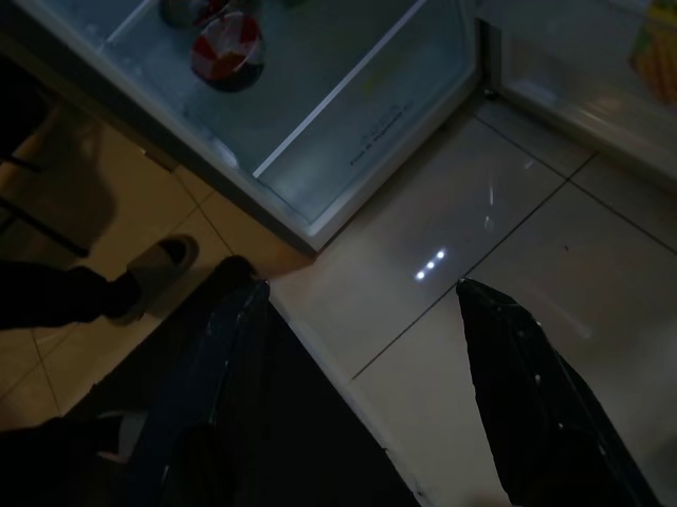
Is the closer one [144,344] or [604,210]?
[604,210]

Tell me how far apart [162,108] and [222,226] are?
51.2cm

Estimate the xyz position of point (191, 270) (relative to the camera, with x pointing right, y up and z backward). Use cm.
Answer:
(-33.1, -4.8, -96.5)

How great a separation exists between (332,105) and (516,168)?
1.186 ft

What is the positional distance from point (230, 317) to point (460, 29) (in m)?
0.701

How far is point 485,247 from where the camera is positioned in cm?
73.2

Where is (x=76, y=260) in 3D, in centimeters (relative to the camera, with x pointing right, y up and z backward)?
(-69.6, -3.0, -113.7)

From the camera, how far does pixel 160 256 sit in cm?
95.6

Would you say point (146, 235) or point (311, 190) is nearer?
point (311, 190)

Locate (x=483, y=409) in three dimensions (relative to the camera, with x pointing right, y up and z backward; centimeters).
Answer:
(3.1, -3.5, -9.3)

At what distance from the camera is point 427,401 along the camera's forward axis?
68.9 cm

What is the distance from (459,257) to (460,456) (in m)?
0.316

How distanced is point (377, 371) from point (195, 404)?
69.3 cm

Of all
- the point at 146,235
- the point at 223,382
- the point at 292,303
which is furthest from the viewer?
the point at 146,235

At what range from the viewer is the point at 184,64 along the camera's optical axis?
67.6 centimetres

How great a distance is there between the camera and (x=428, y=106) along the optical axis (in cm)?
73.5

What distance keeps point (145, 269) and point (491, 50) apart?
81.3 centimetres

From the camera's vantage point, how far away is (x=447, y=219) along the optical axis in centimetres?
76.5

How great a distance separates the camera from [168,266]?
954 millimetres

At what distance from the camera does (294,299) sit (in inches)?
32.14

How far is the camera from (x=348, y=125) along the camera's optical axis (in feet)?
2.144

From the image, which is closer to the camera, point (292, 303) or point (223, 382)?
point (223, 382)

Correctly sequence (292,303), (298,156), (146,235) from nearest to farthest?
1. (298,156)
2. (292,303)
3. (146,235)
